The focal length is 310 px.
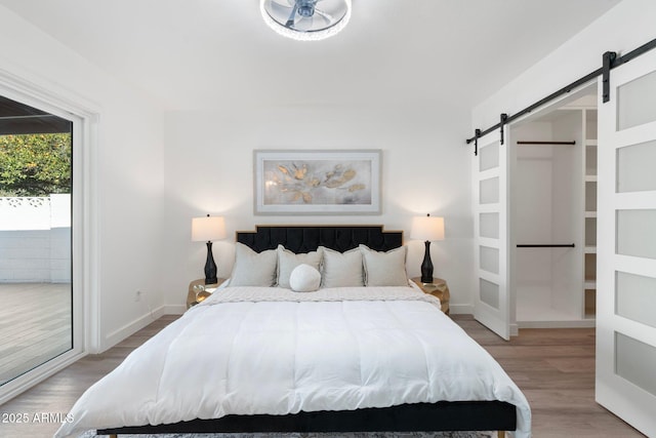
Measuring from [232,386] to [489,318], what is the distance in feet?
9.99

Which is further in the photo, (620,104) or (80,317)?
(80,317)

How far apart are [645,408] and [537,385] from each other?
2.04 ft

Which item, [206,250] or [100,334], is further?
[206,250]

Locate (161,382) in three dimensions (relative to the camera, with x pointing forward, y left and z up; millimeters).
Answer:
(1572, 847, -828)

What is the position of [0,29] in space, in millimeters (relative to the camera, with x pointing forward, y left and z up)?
(2033, 2153, 1246)

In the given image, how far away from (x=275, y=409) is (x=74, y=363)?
2.27 meters

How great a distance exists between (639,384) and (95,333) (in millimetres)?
4151

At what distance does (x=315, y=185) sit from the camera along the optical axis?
3891 millimetres

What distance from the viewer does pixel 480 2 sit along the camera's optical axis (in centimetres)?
196

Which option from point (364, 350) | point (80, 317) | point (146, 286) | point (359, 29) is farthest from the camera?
point (146, 286)

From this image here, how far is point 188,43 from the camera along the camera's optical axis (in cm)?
242

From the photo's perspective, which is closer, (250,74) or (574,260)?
(250,74)

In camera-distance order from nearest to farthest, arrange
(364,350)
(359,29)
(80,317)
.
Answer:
(364,350) < (359,29) < (80,317)

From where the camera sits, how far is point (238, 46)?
246 centimetres

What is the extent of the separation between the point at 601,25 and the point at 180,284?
4695mm

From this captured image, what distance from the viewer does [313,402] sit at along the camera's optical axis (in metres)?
1.55

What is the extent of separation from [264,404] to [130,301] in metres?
2.53

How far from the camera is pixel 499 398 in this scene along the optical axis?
1.55m

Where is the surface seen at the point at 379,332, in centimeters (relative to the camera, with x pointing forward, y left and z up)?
(188, -31, -69)

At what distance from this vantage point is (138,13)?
2059mm

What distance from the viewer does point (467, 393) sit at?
1.58 m

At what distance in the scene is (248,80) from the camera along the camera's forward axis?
310 centimetres
